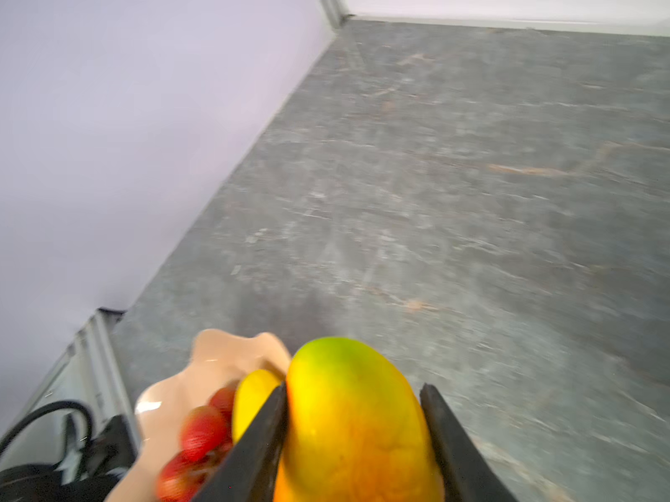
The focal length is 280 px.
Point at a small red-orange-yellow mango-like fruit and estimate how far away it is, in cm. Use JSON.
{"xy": [358, 454], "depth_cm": 6.7}
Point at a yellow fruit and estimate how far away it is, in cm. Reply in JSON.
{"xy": [260, 382], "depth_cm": 26.0}
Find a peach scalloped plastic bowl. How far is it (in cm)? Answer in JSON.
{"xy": [227, 356], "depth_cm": 31.7}
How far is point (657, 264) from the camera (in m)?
0.225
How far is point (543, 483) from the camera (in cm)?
20.5
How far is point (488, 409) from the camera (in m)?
0.235
